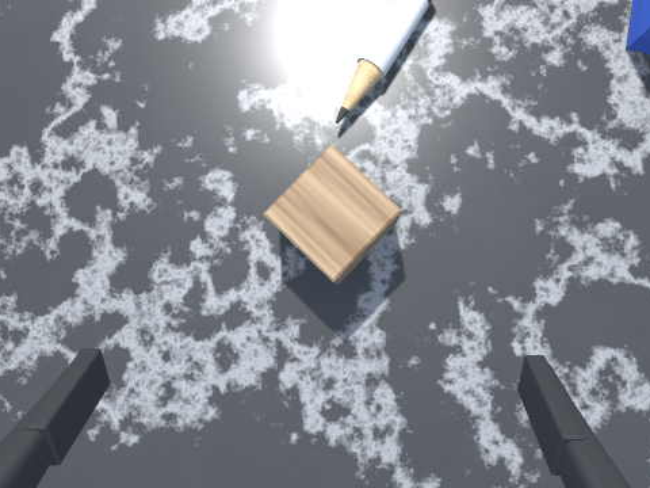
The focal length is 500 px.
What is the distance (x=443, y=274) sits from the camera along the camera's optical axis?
0.258m

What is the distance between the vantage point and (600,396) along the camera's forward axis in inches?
9.69

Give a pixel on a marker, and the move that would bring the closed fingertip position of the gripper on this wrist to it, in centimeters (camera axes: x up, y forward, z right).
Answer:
(383, 49), offset (13.2, 13.2, 3.4)

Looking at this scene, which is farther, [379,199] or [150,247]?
[150,247]

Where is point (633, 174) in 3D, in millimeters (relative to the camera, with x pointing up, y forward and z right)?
(37, 256, 162)

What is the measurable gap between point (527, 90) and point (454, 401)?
6.69 inches

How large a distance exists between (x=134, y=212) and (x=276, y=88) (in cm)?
10.3

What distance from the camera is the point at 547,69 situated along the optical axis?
26.5cm

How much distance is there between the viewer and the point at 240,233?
0.269 m

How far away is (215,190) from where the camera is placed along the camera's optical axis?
0.272m

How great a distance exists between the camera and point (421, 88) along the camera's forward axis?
0.882 ft

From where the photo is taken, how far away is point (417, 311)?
0.257m

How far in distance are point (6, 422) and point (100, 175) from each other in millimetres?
140

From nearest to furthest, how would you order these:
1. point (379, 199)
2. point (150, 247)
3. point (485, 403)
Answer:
point (379, 199)
point (485, 403)
point (150, 247)

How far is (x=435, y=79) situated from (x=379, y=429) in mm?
188

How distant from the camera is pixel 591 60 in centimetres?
26.3

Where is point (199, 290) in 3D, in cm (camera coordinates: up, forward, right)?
(-2.5, 26.7, -6.7)

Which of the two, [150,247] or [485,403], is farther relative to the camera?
[150,247]

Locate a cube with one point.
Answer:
(333, 214)
